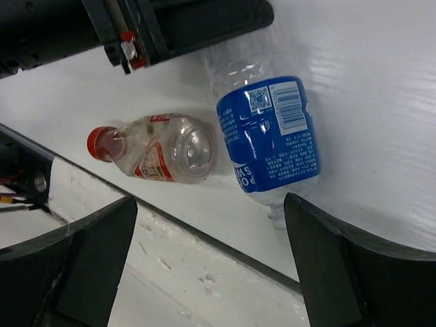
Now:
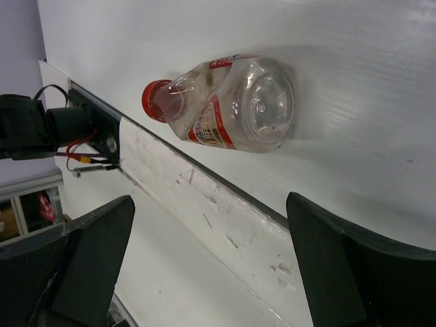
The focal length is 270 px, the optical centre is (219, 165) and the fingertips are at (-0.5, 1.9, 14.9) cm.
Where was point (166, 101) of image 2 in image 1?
[112, 145]
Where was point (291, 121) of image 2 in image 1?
[212, 161]
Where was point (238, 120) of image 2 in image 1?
[176, 160]
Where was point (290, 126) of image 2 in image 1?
[211, 165]
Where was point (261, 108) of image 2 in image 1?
[191, 152]
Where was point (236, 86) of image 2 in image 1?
[174, 136]
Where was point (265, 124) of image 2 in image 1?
[194, 163]
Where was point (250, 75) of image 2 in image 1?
[184, 128]
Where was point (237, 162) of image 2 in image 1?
[170, 194]
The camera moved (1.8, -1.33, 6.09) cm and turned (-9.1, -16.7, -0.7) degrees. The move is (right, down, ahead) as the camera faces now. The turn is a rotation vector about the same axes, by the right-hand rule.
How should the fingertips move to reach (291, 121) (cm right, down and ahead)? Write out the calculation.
Match in image 1: (212, 161)
Lens distortion: small
With the camera's turn undone = (212, 161) rotated by (9.1, 16.7, 0.7) degrees = (293, 117)
Parallax in y = 117 - 121 = -4 px, too small to triangulate
Estimated depth ~ 17.2 cm
Right of the camera = (x - centre x) * depth / focal length = (291 - 219) * 17.2 / 270 = 4.6 cm
Down from the camera = (y - centre y) * depth / focal length = (121 - 165) * 17.2 / 270 = -2.8 cm
Offset = (right, down, depth) - fingertips = (4.6, -2.8, 17.2) - (-0.5, 1.9, 14.9) = (5.1, -4.7, 2.3) cm
Between the fingers? no
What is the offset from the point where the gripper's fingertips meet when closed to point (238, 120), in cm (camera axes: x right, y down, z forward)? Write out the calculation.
Match in image 1: (176, 160)
Lens distortion: small
With the camera's turn undone = (176, 160) rotated by (9.1, 16.7, 0.7) degrees = (256, 116)
Parallax in x = 256 - 238 = 18 px
Pixels from centre = 256 - 219 = 37 px
Depth = (focal length * move right - pixels from centre * move ahead) / parallax = (270 * 1.8 - 37 * 6.09) / 18 = (486 - 225.33) / 18 = 260.67 / 18 = 14.5 cm
Right of the camera = (x - centre x) * depth / focal length = (238 - 219) * 14.5 / 270 = 1.0 cm
Down from the camera = (y - centre y) * depth / focal length = (120 - 165) * 14.5 / 270 = -2.4 cm
Offset = (right, down, depth) - fingertips = (1.0, -2.4, 14.5) - (-0.5, 1.9, 14.9) = (1.5, -4.3, -0.4) cm
Between the fingers? no
